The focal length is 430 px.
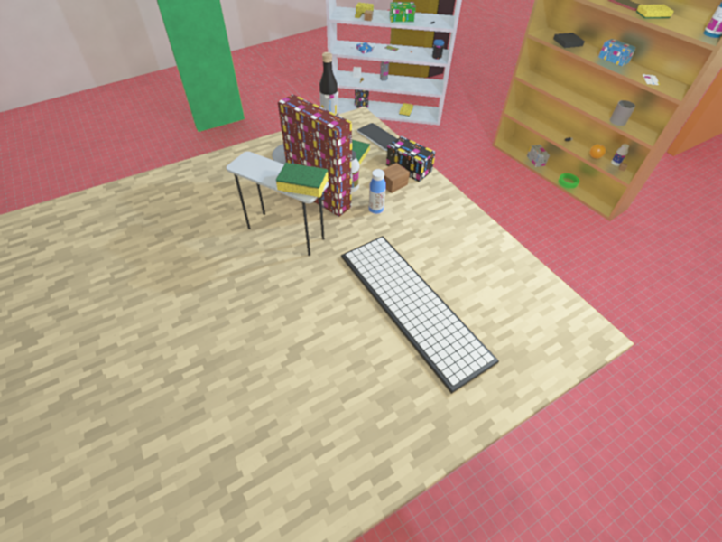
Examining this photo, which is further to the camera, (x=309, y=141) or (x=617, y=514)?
(x=617, y=514)

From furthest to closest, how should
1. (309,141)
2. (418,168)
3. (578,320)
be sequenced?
(418,168), (309,141), (578,320)

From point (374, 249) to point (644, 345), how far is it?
1.418 metres

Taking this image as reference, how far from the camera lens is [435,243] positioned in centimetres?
113.5

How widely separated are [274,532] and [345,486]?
0.134 meters

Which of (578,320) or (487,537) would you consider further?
(487,537)

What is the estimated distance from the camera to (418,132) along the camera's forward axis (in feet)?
9.222

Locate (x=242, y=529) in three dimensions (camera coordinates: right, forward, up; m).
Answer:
(-0.196, 0.708, -0.428)

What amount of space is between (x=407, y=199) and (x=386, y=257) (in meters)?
0.255

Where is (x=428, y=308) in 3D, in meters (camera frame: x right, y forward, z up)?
(0.154, 0.983, -0.086)

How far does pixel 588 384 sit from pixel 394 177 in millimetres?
1169

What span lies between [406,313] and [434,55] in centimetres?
215.5

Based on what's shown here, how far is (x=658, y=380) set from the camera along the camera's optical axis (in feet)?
5.601

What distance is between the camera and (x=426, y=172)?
4.268ft

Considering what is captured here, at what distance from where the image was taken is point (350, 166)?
43.56 inches

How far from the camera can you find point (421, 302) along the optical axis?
990mm

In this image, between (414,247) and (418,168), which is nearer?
(414,247)

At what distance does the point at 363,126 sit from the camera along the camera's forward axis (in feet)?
4.887

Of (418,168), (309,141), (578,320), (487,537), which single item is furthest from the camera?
(487,537)

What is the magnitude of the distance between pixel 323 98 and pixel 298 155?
37.3 centimetres

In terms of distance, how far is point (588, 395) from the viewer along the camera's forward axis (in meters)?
1.663

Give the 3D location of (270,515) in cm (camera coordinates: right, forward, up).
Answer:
(-15.3, 72.2, -41.2)

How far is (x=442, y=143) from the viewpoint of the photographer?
2737 millimetres
